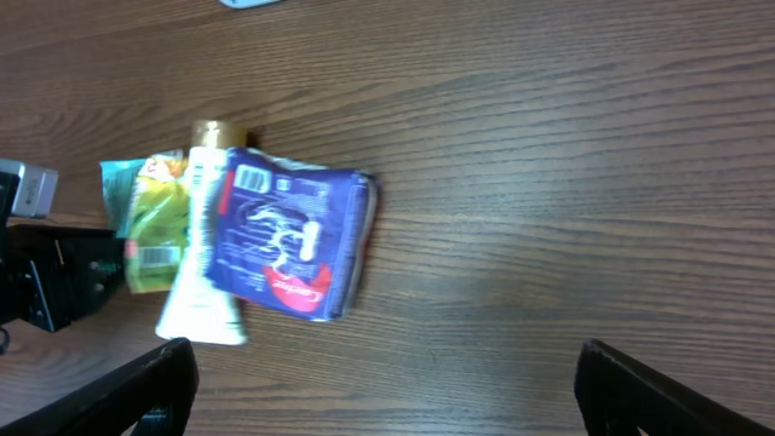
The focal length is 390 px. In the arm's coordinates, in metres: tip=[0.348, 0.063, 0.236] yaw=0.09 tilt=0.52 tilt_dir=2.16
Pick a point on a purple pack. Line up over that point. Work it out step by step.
Purple pack: at (297, 206)
Going straight down, the gripper lands at: (463, 265)
Offset right in the image: about -0.126 m
Offset up in the image: about 0.048 m
Image right, in the arm's axes = (cos(yaw), sin(yaw)) = (cos(0.09), sin(0.09)) = (0.996, 0.090)
Image up, in the arm's axes = (-sin(yaw), cos(yaw)) = (-0.090, 0.996)
Move = offset right * image right + offset up * image up = -0.126 * (0.996, 0.090) + 0.048 * (-0.090, 0.996) = (-0.130, 0.036) m
New position = tip + move = (0.348, 0.063) + (-0.130, 0.036) = (0.218, 0.099) m
Length of the move = sqrt((-0.130)^2 + 0.036^2) = 0.135 m
Already lined up (within 0.02 m)? 0.135 >= 0.02, so no
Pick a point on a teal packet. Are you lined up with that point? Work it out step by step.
Teal packet: at (119, 170)
Going straight down, the gripper lands at: (463, 265)
Offset right in the image: about -0.362 m
Offset up in the image: about 0.091 m
Image right, in the arm's axes = (cos(yaw), sin(yaw)) = (cos(0.09), sin(0.09)) = (0.996, 0.090)
Image up, in the arm's axes = (-sin(yaw), cos(yaw)) = (-0.090, 0.996)
Move = offset right * image right + offset up * image up = -0.362 * (0.996, 0.090) + 0.091 * (-0.090, 0.996) = (-0.369, 0.058) m
New position = tip + move = (0.348, 0.063) + (-0.369, 0.058) = (-0.021, 0.121) m
Length of the move = sqrt((-0.369)^2 + 0.058^2) = 0.374 m
Lined up (within 0.02 m)? 0.374 >= 0.02, so no
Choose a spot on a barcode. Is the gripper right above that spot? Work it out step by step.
Barcode: at (251, 177)
Going straight down, the gripper lands at: (463, 265)
Offset right in the image: about -0.171 m
Offset up in the image: about 0.073 m
Image right, in the arm's axes = (cos(yaw), sin(yaw)) = (cos(0.09), sin(0.09)) = (0.996, 0.090)
Image up, in the arm's axes = (-sin(yaw), cos(yaw)) = (-0.090, 0.996)
Move = offset right * image right + offset up * image up = -0.171 * (0.996, 0.090) + 0.073 * (-0.090, 0.996) = (-0.177, 0.057) m
New position = tip + move = (0.348, 0.063) + (-0.177, 0.057) = (0.171, 0.120) m
Length of the move = sqrt((-0.177)^2 + 0.057^2) = 0.186 m
Lined up (within 0.02 m)? 0.186 >= 0.02, so no
